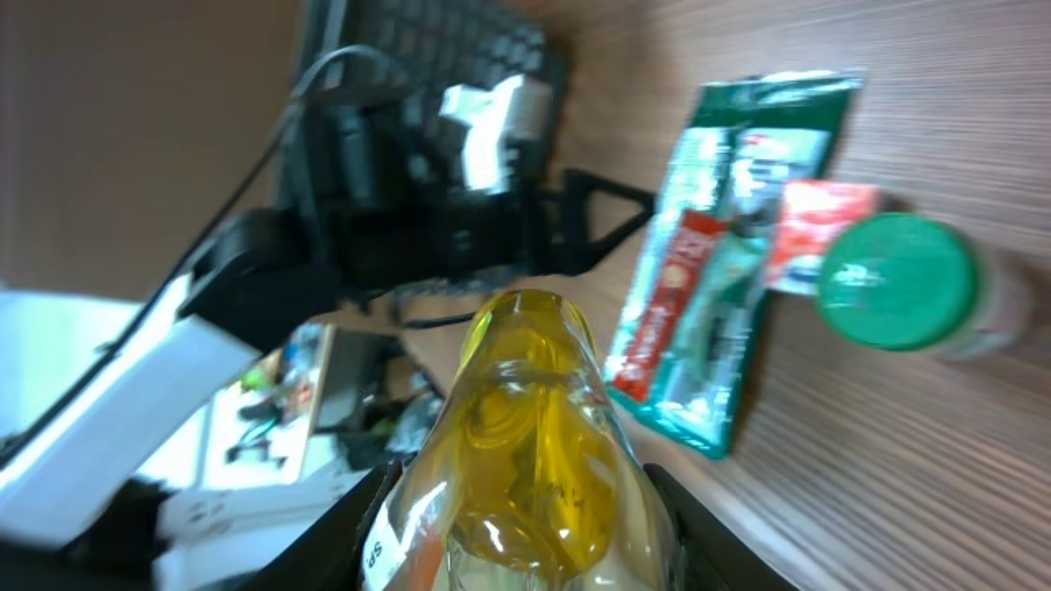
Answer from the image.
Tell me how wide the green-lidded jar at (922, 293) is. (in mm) 58
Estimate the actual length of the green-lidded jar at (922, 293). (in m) 0.104
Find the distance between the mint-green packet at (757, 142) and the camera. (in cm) 39.8
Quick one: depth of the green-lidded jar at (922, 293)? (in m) 0.237
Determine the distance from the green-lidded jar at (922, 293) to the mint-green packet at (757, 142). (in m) 0.197
